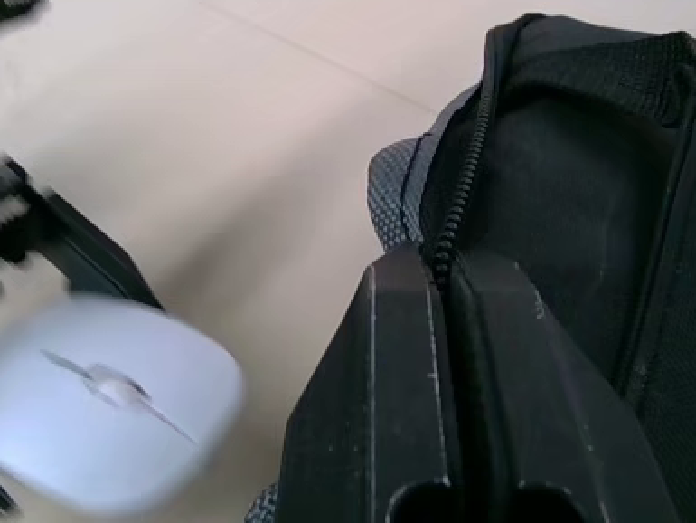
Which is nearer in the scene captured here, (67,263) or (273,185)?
(67,263)

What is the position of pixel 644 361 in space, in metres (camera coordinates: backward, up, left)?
(-0.101, -0.014, -0.042)

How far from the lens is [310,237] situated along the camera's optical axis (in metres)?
0.305

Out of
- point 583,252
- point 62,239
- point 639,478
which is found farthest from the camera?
point 62,239

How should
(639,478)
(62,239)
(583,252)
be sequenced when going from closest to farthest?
(639,478), (583,252), (62,239)

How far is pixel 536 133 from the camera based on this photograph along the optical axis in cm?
12.6

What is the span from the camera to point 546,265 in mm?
112

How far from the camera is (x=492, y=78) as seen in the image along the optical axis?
13.2 cm

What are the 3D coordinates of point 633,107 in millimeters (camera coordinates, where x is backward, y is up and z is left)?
(-123, 27, -51)

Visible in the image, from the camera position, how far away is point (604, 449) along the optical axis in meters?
0.062

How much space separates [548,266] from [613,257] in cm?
1.1

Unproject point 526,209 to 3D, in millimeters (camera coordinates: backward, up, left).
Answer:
(-118, 9, -30)

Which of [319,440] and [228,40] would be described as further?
[228,40]

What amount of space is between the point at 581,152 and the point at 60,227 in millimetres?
160

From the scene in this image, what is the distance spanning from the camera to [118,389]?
17.7 centimetres

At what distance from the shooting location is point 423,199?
0.358 ft

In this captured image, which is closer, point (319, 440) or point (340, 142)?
point (319, 440)

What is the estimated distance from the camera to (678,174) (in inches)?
4.62

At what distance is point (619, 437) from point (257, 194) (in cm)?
27.2

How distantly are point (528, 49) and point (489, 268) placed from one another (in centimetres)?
7.6

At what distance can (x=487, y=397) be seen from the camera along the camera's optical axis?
0.215 ft
